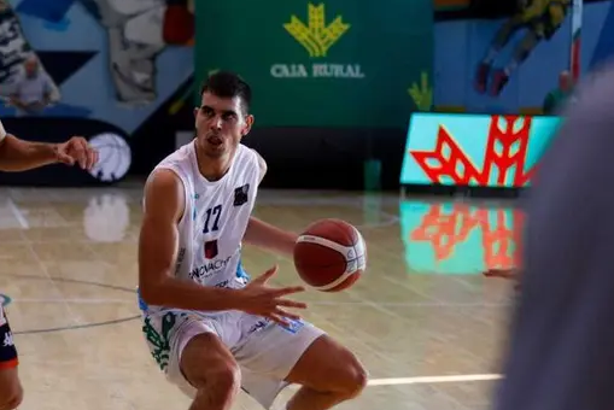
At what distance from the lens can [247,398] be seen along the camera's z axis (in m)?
7.23

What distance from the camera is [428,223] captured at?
1543 cm

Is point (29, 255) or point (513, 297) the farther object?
point (29, 255)

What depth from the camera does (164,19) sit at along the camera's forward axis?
69.8 feet

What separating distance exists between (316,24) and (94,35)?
4030 mm

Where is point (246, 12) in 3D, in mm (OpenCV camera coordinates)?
(-778, -2487, 18806)

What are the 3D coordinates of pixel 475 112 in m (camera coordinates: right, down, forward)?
(2.36, -1.29, 20.57)

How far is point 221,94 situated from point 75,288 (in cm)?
567

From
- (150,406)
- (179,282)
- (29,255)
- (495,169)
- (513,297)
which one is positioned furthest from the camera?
(495,169)

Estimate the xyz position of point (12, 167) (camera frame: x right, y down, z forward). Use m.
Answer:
(-1.07, -0.14, 5.26)

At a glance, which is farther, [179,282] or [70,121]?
[70,121]

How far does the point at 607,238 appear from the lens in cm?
95

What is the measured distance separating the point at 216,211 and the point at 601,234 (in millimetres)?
4375

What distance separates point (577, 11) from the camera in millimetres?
18827

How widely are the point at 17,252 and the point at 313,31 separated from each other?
7.26m

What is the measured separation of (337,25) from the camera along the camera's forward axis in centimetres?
1868

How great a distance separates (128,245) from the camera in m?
13.2

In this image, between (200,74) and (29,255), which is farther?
(200,74)

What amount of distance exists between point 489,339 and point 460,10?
1256cm

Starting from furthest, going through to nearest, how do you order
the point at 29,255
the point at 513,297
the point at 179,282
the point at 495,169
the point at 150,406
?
the point at 495,169, the point at 29,255, the point at 150,406, the point at 179,282, the point at 513,297

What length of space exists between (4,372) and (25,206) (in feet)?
39.9

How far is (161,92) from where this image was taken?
2135cm

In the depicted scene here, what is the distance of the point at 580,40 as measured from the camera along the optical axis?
19.2m
